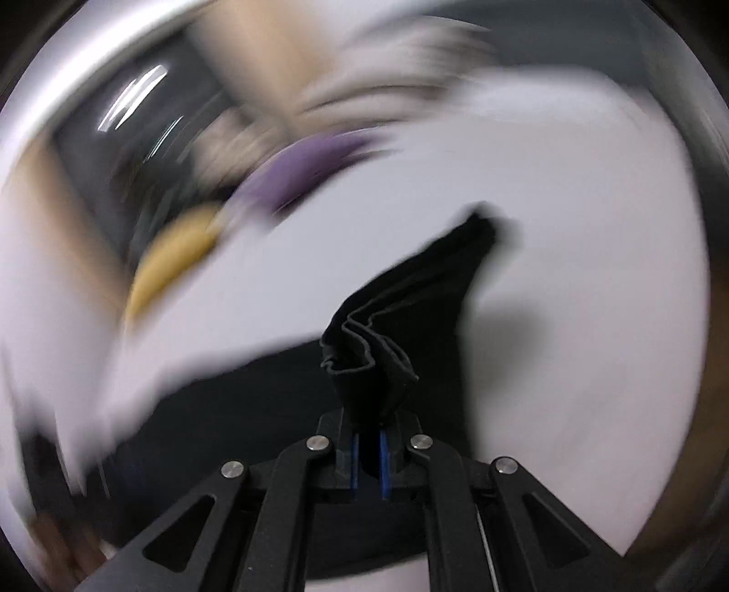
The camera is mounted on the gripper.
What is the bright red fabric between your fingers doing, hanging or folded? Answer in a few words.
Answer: The fabric is black, not red.
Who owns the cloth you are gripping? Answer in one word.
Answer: Unknown
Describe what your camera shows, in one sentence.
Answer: My gripper is holding up part of a black cloth over a white, bed-like surface, with blurry purple, yellow and grey items in the background.
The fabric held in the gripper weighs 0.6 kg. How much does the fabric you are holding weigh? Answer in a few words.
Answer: 0.6 kg
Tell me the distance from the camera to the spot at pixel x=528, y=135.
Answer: 42.6 cm.
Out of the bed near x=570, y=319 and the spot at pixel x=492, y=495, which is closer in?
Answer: The spot at pixel x=492, y=495.
